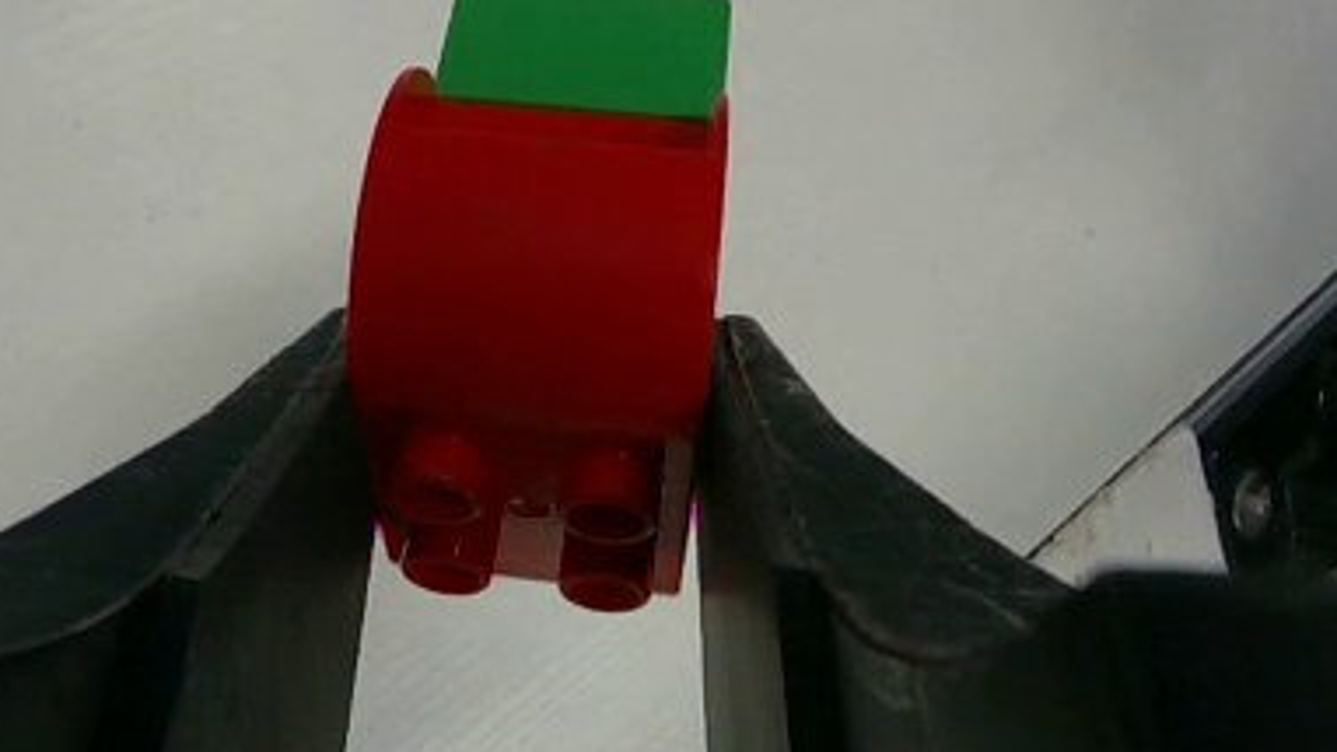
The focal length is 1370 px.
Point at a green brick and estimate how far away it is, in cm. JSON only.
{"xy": [526, 43], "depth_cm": 14.8}
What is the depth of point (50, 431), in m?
0.298
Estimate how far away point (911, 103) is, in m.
0.454
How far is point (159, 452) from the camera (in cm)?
10.2
